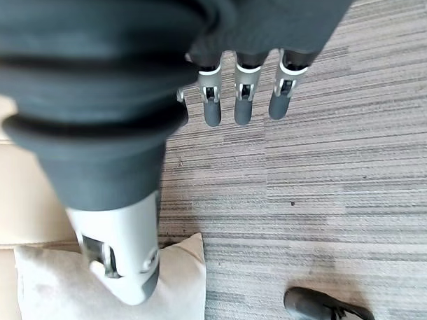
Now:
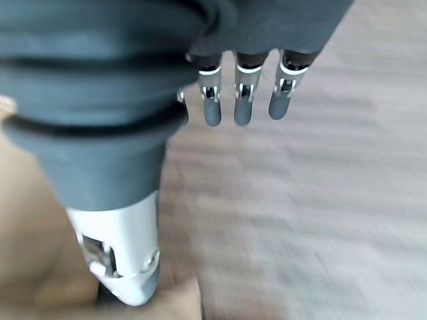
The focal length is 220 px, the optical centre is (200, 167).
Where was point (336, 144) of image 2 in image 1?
[316, 113]
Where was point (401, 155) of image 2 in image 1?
[384, 110]
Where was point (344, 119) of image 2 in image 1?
[324, 86]
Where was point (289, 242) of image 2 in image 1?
[275, 206]
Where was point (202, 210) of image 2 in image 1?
[204, 190]
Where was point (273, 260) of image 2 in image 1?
[262, 222]
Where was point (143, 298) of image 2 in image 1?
on the gripper
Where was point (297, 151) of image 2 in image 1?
[279, 127]
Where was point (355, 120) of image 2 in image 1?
[335, 84]
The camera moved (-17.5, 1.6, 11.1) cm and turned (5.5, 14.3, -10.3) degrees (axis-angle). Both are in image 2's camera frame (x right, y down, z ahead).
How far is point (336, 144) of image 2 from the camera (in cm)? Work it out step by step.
Match in image 1: (316, 113)
Lens distortion: small
With the camera's turn undone = (316, 113) rotated by (-5.5, -14.3, 10.3) degrees = (257, 153)
Parallax in x = 257 - 336 = -79 px
Pixels from centre = 257 - 200 = 57 px
Depth = (focal length × move right - pixels from centre × move ahead) / parallax = (220 × (-17.5) - 57 × 11.1) / (-79) = (-3850 - 632.7) / (-79) = -4482.7 / (-79) = 56.7 cm
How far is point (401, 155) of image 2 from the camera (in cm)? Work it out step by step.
Match in image 1: (384, 110)
Lens distortion: small
With the camera's turn undone = (384, 110) rotated by (-5.5, -14.3, 10.3) degrees = (308, 163)
Parallax in x = 308 - 401 = -93 px
Pixels from centre = 308 - 200 = 108 px
Depth = (focal length × move right - pixels from centre × move ahead) / parallax = (220 × (-17.5) - 108 × 11.1) / (-93) = (-3850 - 1198.8) / (-93) = -5048.8 / (-93) = 54.3 cm
